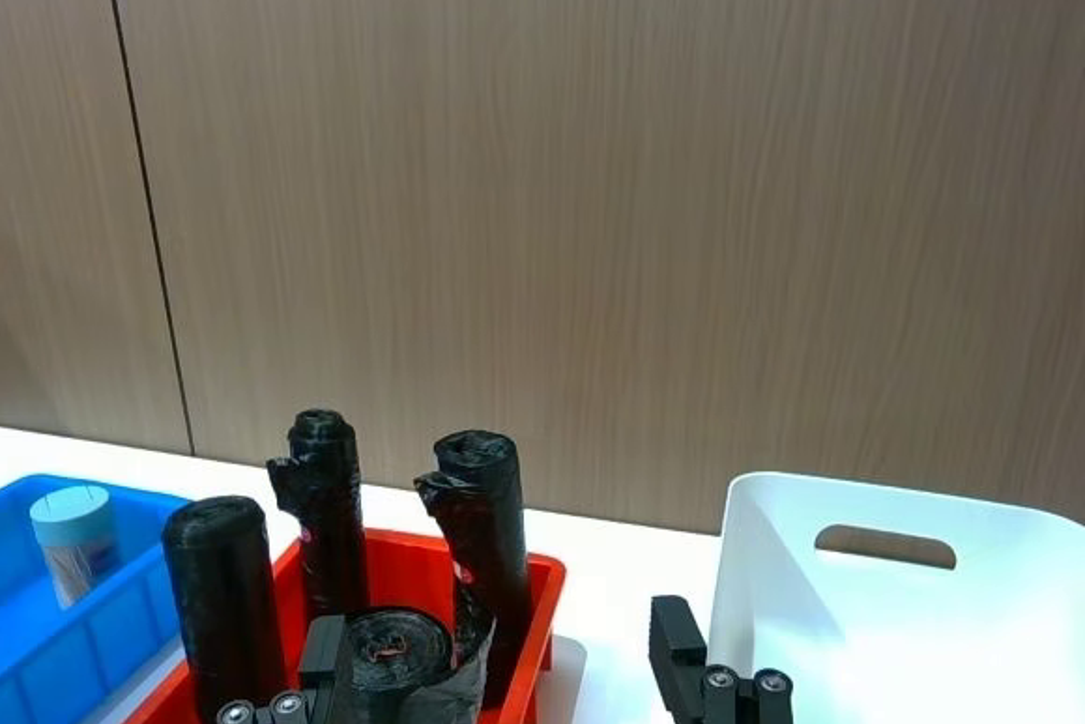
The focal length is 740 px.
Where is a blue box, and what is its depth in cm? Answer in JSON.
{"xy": [57, 659], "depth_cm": 40.3}
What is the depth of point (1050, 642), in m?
0.420
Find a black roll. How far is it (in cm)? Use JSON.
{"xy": [214, 541], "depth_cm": 31.8}
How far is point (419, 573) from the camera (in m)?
0.485
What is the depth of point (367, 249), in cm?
62.0
